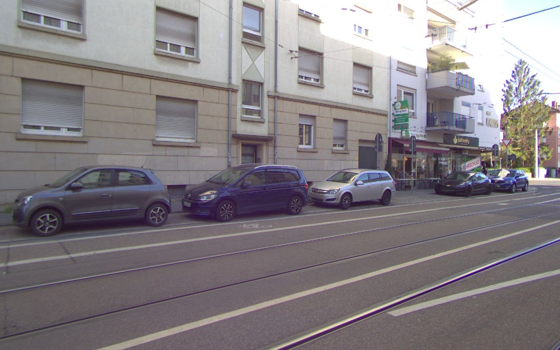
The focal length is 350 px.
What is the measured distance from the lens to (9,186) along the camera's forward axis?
33.8 feet

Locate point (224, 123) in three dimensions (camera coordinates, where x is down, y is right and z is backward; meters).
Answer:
(-2.11, -2.35, -14.80)

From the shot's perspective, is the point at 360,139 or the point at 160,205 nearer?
the point at 160,205

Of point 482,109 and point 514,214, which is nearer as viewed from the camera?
point 514,214

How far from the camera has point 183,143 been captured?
13.6 metres

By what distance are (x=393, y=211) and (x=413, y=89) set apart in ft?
48.9

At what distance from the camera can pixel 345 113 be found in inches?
774

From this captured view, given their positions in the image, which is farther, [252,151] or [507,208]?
[252,151]

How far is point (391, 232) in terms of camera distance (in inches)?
315

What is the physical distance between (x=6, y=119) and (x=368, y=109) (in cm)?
1725

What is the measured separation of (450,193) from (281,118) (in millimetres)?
11311

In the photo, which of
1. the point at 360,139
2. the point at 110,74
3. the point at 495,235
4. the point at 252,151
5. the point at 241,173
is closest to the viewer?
the point at 495,235

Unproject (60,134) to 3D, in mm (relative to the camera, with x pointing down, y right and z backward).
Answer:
(-1241, -6979, -10984)

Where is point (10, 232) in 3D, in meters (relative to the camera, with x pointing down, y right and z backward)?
(1.26, -6.14, -7.90)

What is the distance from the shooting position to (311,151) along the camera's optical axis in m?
18.1

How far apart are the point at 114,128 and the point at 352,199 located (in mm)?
9512

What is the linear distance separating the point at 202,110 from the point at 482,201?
1255 centimetres

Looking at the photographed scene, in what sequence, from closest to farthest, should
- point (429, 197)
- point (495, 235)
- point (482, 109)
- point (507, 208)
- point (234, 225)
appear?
point (495, 235) < point (234, 225) < point (507, 208) < point (429, 197) < point (482, 109)

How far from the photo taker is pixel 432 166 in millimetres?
26023

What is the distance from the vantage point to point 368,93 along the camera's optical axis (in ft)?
68.3

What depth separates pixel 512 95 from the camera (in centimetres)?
6319

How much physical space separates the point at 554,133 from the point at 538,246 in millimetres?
77299

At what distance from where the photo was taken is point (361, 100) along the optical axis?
20.6 metres
